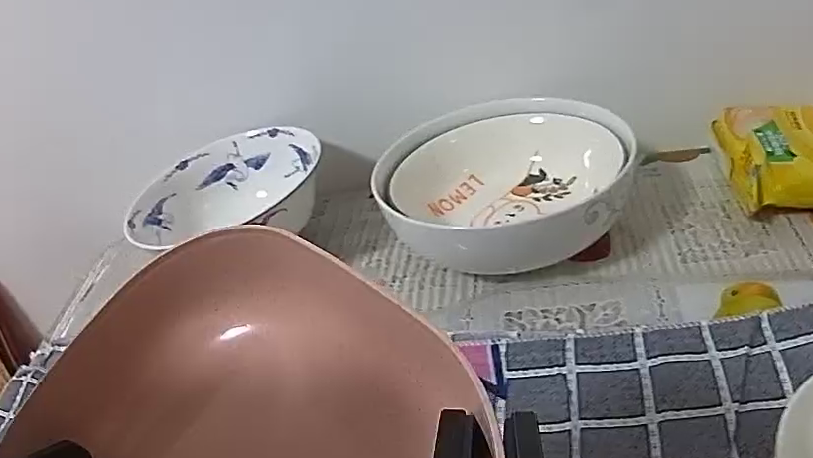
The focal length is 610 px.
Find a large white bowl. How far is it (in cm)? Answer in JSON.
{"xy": [521, 244], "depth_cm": 38.2}
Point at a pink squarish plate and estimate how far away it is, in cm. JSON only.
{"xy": [245, 396], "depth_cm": 14.8}
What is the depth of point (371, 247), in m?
0.500
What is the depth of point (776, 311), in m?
0.350
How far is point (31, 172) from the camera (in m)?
0.571
